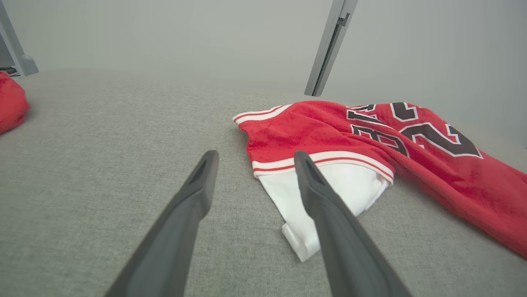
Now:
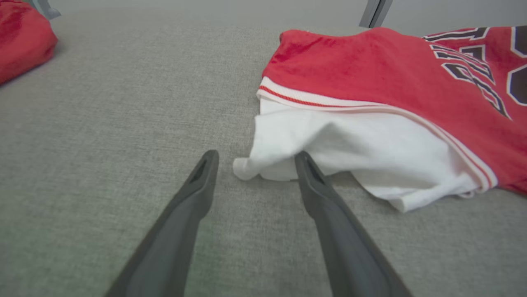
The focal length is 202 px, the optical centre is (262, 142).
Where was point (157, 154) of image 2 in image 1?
[103, 213]
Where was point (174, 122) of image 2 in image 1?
[121, 186]
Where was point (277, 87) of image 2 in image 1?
hidden
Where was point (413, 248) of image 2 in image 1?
[289, 281]
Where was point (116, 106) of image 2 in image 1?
[75, 171]
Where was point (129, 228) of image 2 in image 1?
[74, 274]
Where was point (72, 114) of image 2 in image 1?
[36, 178]
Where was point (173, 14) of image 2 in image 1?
[138, 82]
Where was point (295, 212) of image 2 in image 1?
[204, 257]
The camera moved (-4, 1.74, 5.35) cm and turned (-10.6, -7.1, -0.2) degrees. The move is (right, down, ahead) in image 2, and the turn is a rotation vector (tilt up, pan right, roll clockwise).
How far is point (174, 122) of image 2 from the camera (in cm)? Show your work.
In image 1: (121, 186)
Lens distortion: small
With the camera's turn undone = (121, 186) rotated by (10.6, 7.1, 0.2) degrees = (158, 146)
Shift in y = 146 - 122 = 24 px
Pixels from centre = 146 - 142 = 4 px
Depth = (focal length × move down - pixels from centre × move ahead) / shift = (202 × 1.74 - 4 × 5.35) / 24 = (351.48 - 21.4) / 24 = 330.08 / 24 = 13.8 cm
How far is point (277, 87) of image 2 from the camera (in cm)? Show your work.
In image 1: hidden, so can't triangulate
Depth by eye ≈ 14.9 cm
